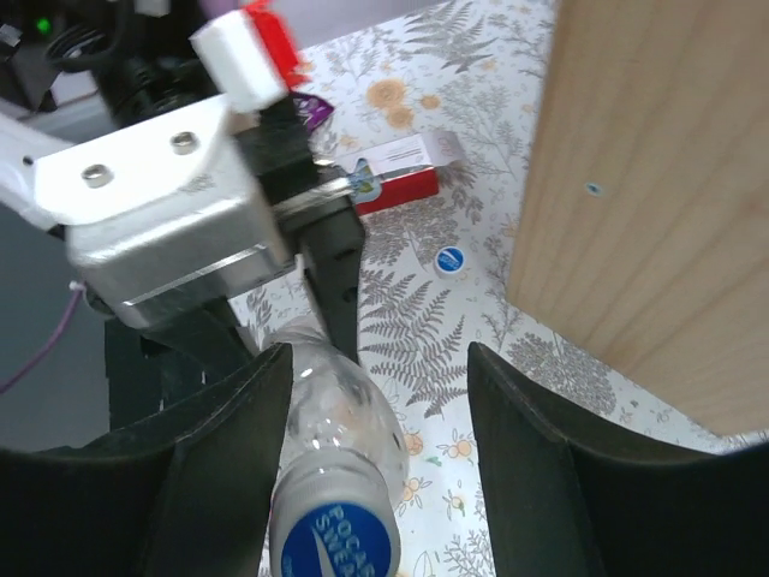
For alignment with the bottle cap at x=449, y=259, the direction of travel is right.
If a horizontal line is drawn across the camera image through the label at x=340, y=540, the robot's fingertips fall above it.
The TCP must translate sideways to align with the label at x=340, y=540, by 8mm to the left.
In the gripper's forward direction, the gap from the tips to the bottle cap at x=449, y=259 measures 229mm.
